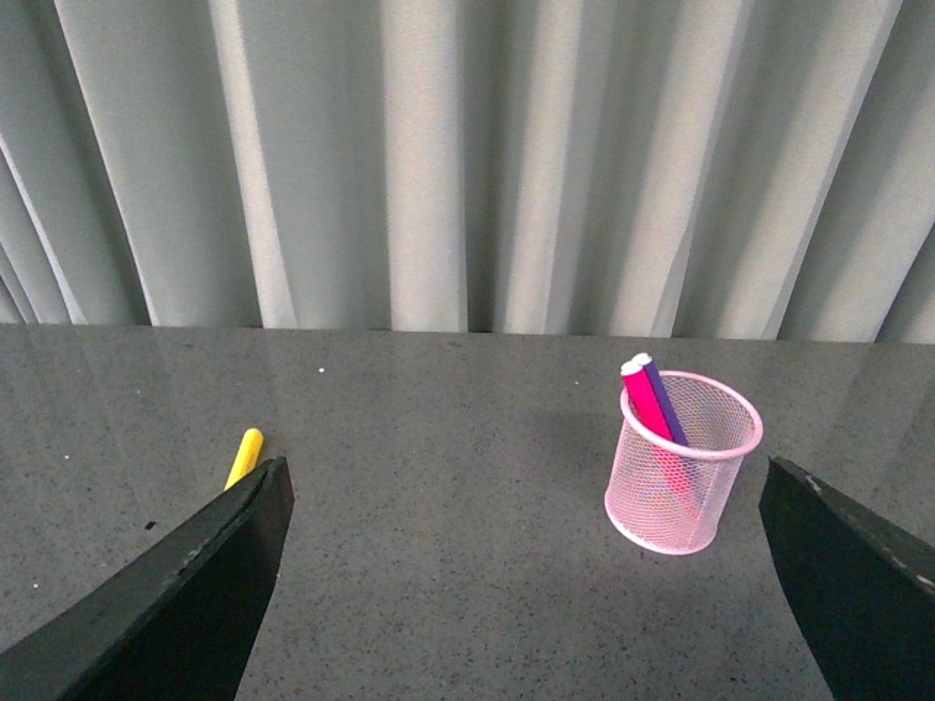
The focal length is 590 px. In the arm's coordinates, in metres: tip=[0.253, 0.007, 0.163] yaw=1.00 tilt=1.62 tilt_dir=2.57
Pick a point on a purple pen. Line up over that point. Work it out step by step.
Purple pen: pixel (663, 405)
Going straight down, the gripper lands: below the image
Offset right in the image ≈ 0.123 m
Offset up in the image ≈ 0.238 m
Image right, in the arm's axes = (cos(yaw), sin(yaw)) = (cos(1.00), sin(1.00)) = (0.540, 0.841)
Image up, in the arm's axes = (-sin(yaw), cos(yaw)) = (-0.841, 0.540)
Move = offset right * image right + offset up * image up = 0.123 * (0.540, 0.841) + 0.238 * (-0.841, 0.540) = (-0.134, 0.232) m
Goal = tip + move = (0.253, 0.007) + (-0.134, 0.232) = (0.119, 0.239) m
Length of the move = sqrt((-0.134)^2 + 0.232^2) = 0.268 m
Lined up to begin with (within 0.02 m)? 0.268 >= 0.02, so no
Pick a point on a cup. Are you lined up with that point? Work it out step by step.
Cup: pixel (685, 489)
Going straight down, the gripper lands: below the image
Offset right in the image ≈ 0.136 m
Offset up in the image ≈ 0.207 m
Image right, in the arm's axes = (cos(yaw), sin(yaw)) = (cos(1.00), sin(1.00)) = (0.540, 0.841)
Image up, in the arm's axes = (-sin(yaw), cos(yaw)) = (-0.841, 0.540)
Move = offset right * image right + offset up * image up = 0.136 * (0.540, 0.841) + 0.207 * (-0.841, 0.540) = (-0.101, 0.226) m
Goal = tip + move = (0.253, 0.007) + (-0.101, 0.226) = (0.152, 0.233) m
Length of the move = sqrt((-0.101)^2 + 0.226^2) = 0.248 m
Lined up (within 0.02 m)? 0.248 >= 0.02, so no
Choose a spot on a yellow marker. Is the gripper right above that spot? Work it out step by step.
Yellow marker: pixel (244, 457)
Going straight down, the gripper lands: below the image
Offset right in the image ≈ -0.176 m
Offset up in the image ≈ 0.290 m
Image right, in the arm's axes = (cos(yaw), sin(yaw)) = (cos(1.00), sin(1.00)) = (0.540, 0.841)
Image up, in the arm's axes = (-sin(yaw), cos(yaw)) = (-0.841, 0.540)
Move = offset right * image right + offset up * image up = -0.176 * (0.540, 0.841) + 0.290 * (-0.841, 0.540) = (-0.339, 0.009) m
Goal = tip + move = (0.253, 0.007) + (-0.339, 0.009) = (-0.086, 0.016) m
Length of the move = sqrt((-0.339)^2 + 0.009^2) = 0.339 m
Lined up (within 0.02 m)? 0.339 >= 0.02, so no
